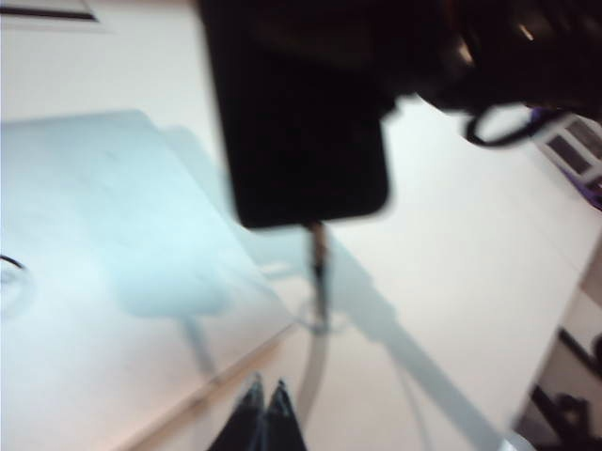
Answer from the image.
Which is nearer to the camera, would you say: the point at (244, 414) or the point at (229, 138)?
point at (244, 414)

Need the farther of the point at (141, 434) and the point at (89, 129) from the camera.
point at (89, 129)

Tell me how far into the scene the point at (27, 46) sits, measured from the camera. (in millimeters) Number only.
377

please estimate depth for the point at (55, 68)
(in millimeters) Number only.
380

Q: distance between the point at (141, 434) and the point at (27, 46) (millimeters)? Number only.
345

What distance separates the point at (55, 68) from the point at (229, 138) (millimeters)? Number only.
289

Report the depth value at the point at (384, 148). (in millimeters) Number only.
207

